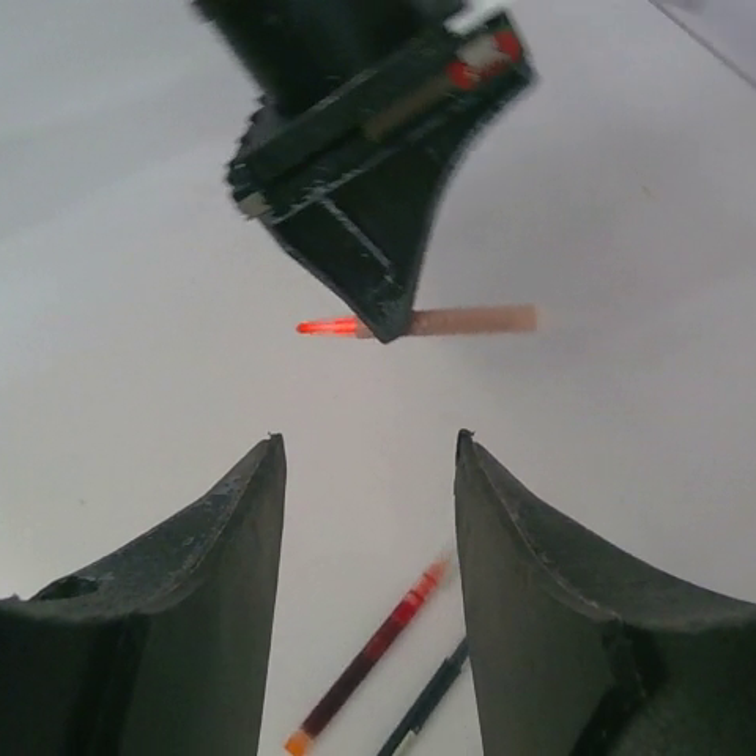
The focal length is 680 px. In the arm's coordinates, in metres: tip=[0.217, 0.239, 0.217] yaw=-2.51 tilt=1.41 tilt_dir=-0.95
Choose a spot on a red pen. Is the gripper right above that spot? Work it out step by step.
Red pen: pixel (342, 689)
Spot straight below the gripper: (347, 626)
Offset right in the picture ≈ -0.001 m
Offset up in the picture ≈ -0.029 m
Picture right, in the arm's axes = (cos(yaw), sin(yaw)) = (cos(-2.51), sin(-2.51)) = (-0.807, -0.590)
Picture up, in the arm's axes = (-sin(yaw), cos(yaw)) = (0.590, -0.807)
Move = offset right · picture right + offset up · picture up = -0.001 · (-0.807, -0.590) + (-0.029) · (0.590, -0.807) = (-0.016, 0.024) m
New position = tip + move = (0.217, 0.239) + (-0.016, 0.024) = (0.201, 0.263) m
Length of the move = √((-0.016)² + 0.024²) = 0.029 m
Lined up (within 0.02 m)? 0.029 ≥ 0.02, so no
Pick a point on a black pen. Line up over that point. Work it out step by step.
Black pen: pixel (449, 670)
Spot straight below the gripper: (347, 626)
Offset right in the picture ≈ 0.050 m
Offset up in the picture ≈ -0.019 m
Picture right, in the arm's axes = (cos(yaw), sin(yaw)) = (cos(-2.51), sin(-2.51)) = (-0.807, -0.590)
Picture up, in the arm's axes = (-sin(yaw), cos(yaw)) = (0.590, -0.807)
Move = offset right · picture right + offset up · picture up = 0.050 · (-0.807, -0.590) + (-0.019) · (0.590, -0.807) = (-0.052, -0.014) m
New position = tip + move = (0.217, 0.239) + (-0.052, -0.014) = (0.165, 0.225) m
Length of the move = √((-0.052)² + (-0.014)²) = 0.054 m
Lined up to begin with (within 0.02 m)? 0.054 ≥ 0.02, so no
